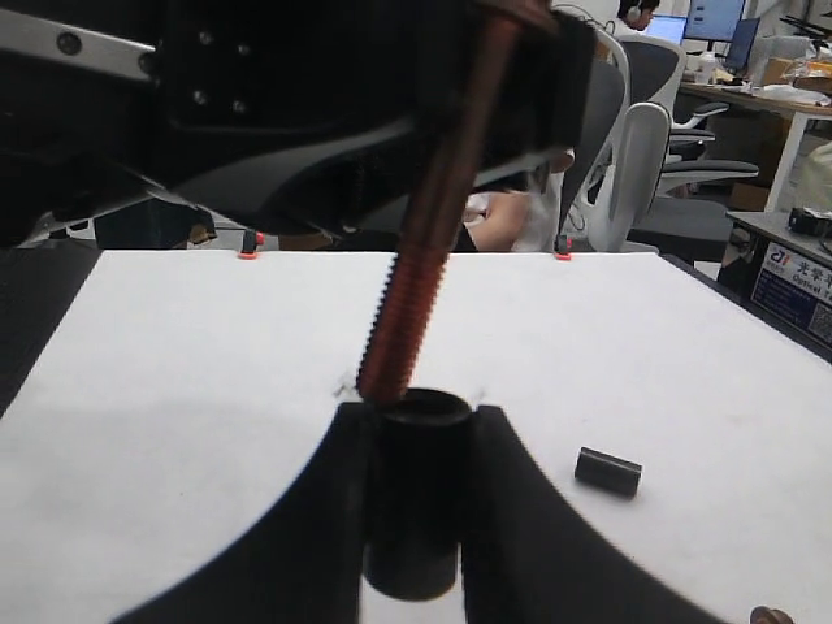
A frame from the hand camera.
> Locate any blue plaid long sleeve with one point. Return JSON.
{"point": null}
